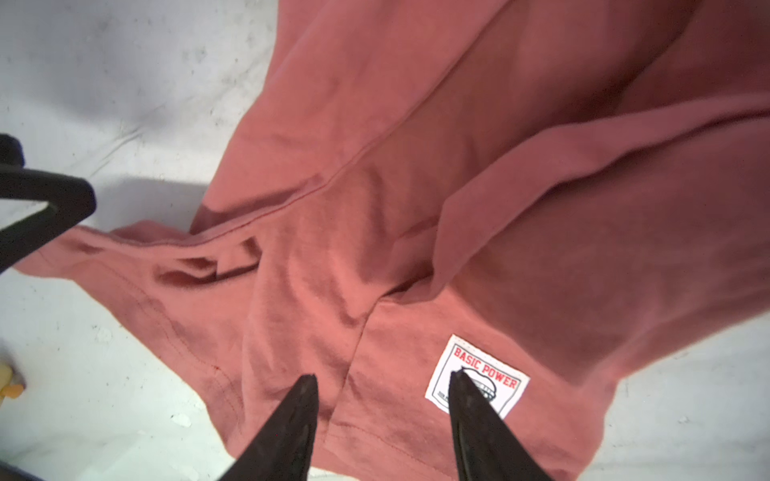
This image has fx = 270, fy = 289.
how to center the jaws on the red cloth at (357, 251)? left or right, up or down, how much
0.013 m to the left and 0.018 m up
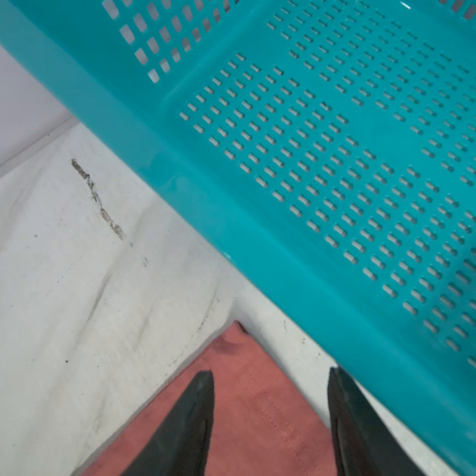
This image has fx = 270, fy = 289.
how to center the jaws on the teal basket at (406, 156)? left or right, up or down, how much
0.096 m to the right and 0.050 m up
